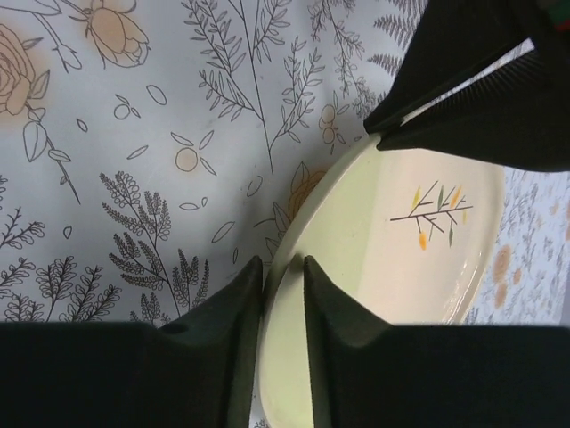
Prompt: If only the left half of the picture were blacked out, would the orange flower at (x=16, y=69) be mostly blacked out too?
Response: yes

Prompt: For the orange flower at (x=16, y=69) to come late in a sideways sweep across the picture, which side should the sweep start on, left or right?
Response: right

